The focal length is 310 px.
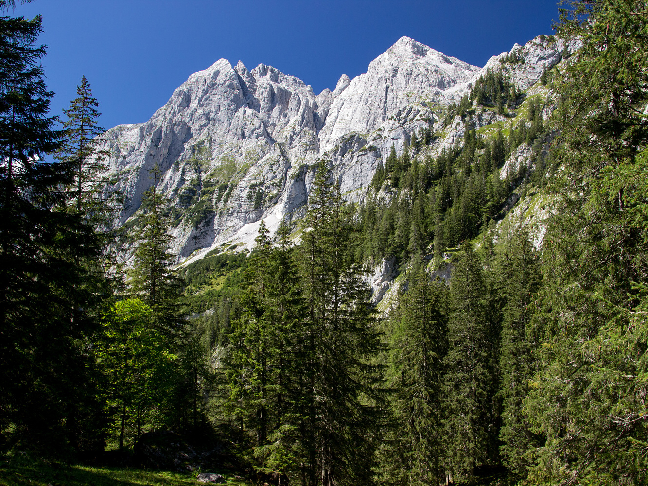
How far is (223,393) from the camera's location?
30335mm

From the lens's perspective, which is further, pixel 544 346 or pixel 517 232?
pixel 517 232

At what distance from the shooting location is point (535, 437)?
20494mm

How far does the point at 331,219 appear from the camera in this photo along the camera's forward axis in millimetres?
16635

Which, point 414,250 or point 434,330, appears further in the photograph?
point 414,250

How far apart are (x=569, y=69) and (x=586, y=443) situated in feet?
37.0

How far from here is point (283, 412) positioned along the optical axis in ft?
49.2

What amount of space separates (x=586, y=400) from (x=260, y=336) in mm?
13104

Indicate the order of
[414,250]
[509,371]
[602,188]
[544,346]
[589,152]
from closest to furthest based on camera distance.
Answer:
[602,188], [589,152], [544,346], [509,371], [414,250]

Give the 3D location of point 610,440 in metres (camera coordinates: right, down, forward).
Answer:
(7.31, 5.05, 8.15)

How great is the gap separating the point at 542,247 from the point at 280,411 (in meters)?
13.2

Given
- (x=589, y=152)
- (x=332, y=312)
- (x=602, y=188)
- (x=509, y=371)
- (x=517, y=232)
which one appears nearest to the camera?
(x=602, y=188)

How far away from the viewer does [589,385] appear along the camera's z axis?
8.48 metres

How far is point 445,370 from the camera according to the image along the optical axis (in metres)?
23.8

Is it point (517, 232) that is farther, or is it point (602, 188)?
point (517, 232)

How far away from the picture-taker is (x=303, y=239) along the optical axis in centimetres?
1626

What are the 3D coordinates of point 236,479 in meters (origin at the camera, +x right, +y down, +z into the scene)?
(-4.84, 13.04, 17.19)

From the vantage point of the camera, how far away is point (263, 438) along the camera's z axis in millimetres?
17873

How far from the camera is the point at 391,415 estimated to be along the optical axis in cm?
1958

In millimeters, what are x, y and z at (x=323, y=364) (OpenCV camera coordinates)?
(-60, 5672, 14594)

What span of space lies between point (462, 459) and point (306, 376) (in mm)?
14140

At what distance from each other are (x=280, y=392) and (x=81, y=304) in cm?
878

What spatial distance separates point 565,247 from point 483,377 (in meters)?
16.1
